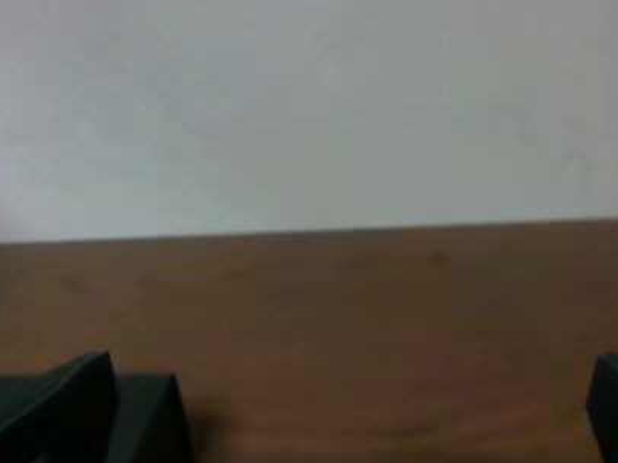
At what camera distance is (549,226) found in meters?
0.608

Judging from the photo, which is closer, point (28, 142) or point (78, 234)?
point (28, 142)

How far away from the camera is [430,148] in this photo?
0.591 metres

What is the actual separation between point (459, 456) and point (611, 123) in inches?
17.58

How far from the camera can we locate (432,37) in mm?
535

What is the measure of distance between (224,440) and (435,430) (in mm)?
149

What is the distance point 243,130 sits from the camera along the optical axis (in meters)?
0.601

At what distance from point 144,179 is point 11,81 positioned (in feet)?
0.603

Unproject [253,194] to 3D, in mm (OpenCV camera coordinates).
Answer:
(-69, -47, 638)

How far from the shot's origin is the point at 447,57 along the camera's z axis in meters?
0.543

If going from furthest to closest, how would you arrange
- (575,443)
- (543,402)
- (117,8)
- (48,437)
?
(117,8)
(543,402)
(575,443)
(48,437)

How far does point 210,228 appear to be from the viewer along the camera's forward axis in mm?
664

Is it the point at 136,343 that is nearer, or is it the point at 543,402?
the point at 543,402

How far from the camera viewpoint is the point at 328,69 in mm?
560

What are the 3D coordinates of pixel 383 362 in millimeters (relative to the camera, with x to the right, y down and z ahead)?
(63, 109, 414)

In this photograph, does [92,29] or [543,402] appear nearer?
[543,402]

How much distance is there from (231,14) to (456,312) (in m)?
0.396

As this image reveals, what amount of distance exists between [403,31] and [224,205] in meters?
0.305

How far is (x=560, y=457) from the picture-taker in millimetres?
316

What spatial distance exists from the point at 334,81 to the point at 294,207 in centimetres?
16.7

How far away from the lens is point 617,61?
0.528 meters

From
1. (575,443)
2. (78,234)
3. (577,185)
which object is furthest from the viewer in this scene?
(78,234)

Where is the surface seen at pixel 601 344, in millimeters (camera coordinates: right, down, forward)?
(250, 97, 406)
